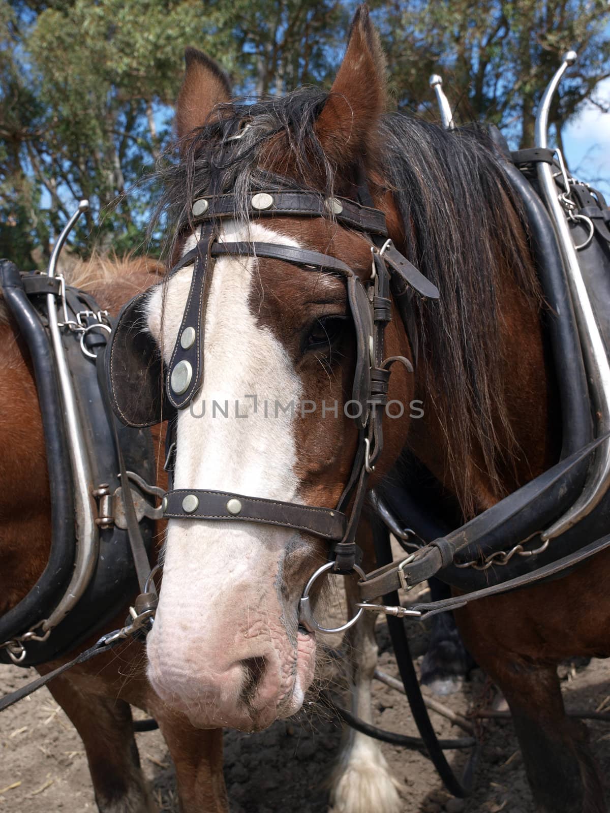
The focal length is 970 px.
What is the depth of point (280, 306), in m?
1.065
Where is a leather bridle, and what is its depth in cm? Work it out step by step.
Position in the image: (193, 356)
Edges: (242, 519), (300, 193)
Apparent span = sqrt((300 - 242)**2 + (519 - 193)**2) = 331 px
Actual span ~ 37.9 cm
Distance = focal length * actual span / apparent span = 970 * 37.9 / 331 = 111.1 cm
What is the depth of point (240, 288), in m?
1.073
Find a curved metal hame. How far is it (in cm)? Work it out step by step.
Position in the image: (77, 454)
Edges: (64, 616), (81, 203)
Apparent span = sqrt((81 - 64)**2 + (616 - 203)**2) = 413 px
Actual span ~ 57.1 cm
Distance = focal length * actual span / apparent span = 970 * 57.1 / 413 = 134.1 cm
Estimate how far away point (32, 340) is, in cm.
136.8
